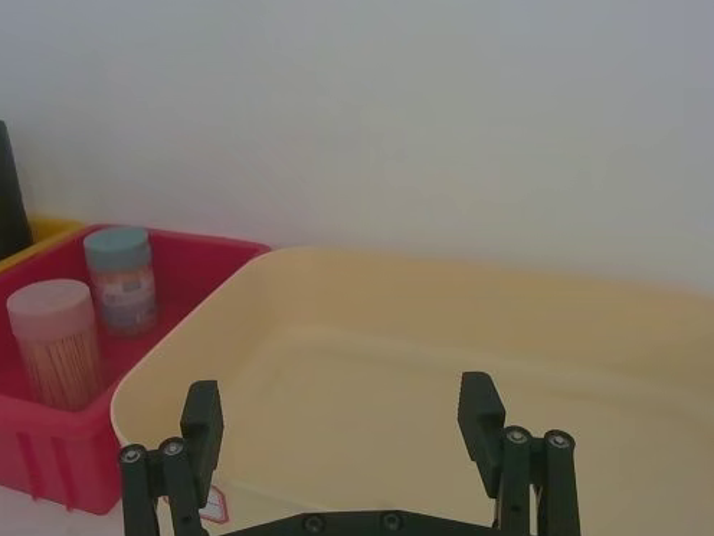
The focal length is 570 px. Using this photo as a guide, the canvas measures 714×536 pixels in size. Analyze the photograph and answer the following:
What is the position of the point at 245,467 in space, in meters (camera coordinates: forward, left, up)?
(0.334, 0.068, -0.121)

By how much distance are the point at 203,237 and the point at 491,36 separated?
272mm

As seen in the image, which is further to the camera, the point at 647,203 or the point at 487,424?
the point at 647,203

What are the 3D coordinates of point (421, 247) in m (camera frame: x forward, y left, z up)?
(0.448, -0.049, 0.016)

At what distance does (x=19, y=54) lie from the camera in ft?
1.516

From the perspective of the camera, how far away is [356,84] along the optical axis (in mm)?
410

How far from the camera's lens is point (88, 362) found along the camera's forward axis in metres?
0.354

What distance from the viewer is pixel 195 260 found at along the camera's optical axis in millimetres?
477

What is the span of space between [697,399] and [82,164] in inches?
20.42

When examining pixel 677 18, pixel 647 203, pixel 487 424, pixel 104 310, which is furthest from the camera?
pixel 104 310

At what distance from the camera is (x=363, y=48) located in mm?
399

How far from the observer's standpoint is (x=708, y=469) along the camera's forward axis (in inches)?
13.54

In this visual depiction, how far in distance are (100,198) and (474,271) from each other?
33.6cm

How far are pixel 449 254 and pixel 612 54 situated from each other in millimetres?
170

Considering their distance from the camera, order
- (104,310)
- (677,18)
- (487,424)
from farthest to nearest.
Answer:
(104,310) > (677,18) > (487,424)

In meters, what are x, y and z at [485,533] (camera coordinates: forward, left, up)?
(0.112, -0.025, -0.053)

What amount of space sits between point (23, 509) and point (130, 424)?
0.096 metres

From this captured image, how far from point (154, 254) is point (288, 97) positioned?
181 mm

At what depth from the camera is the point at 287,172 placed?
17.69 inches

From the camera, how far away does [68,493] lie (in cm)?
28.3

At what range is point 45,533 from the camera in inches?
10.98

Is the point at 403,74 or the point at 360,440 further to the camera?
the point at 403,74

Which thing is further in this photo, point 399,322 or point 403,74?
point 399,322
